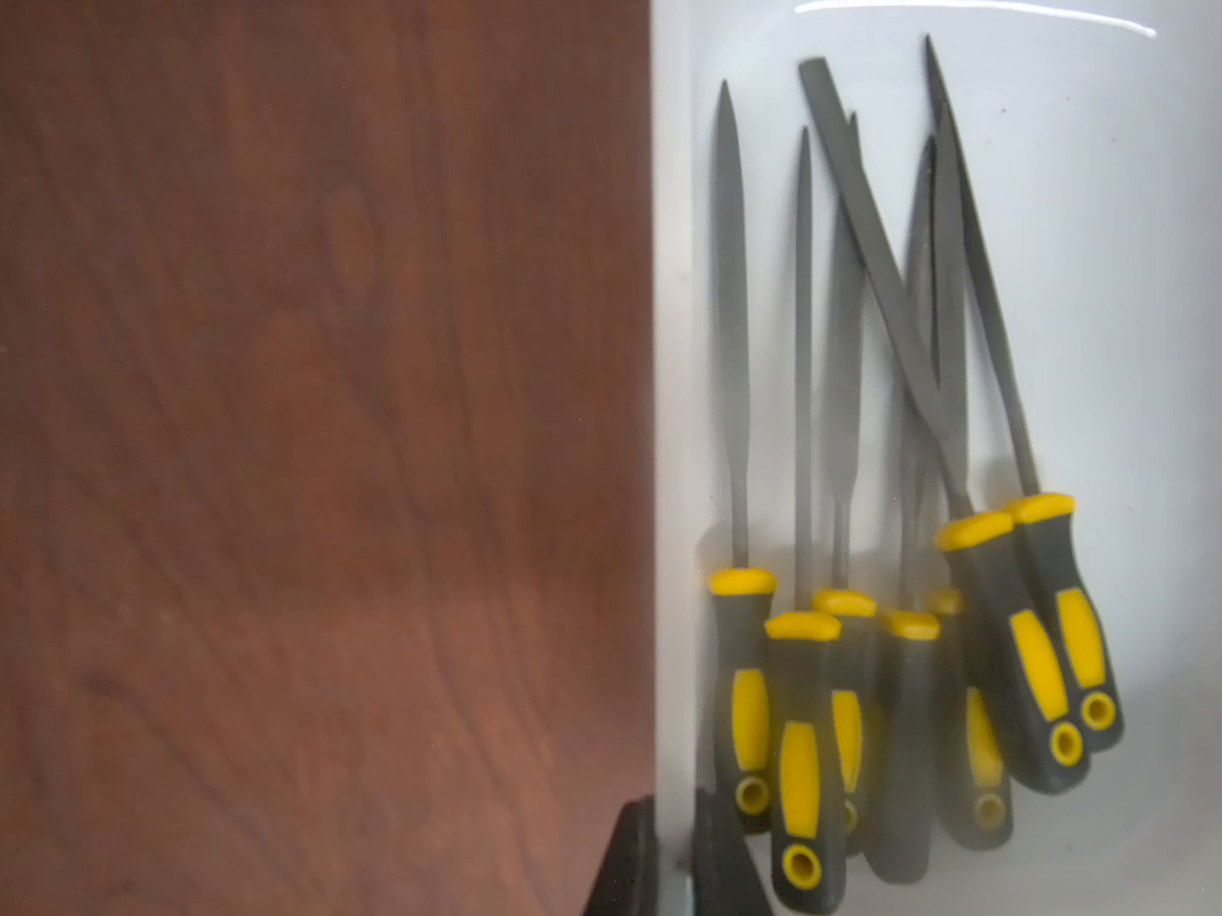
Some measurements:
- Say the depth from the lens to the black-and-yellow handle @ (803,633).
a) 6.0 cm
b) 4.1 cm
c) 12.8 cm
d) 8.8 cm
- c) 12.8 cm
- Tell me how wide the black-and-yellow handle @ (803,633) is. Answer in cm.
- 1.5 cm
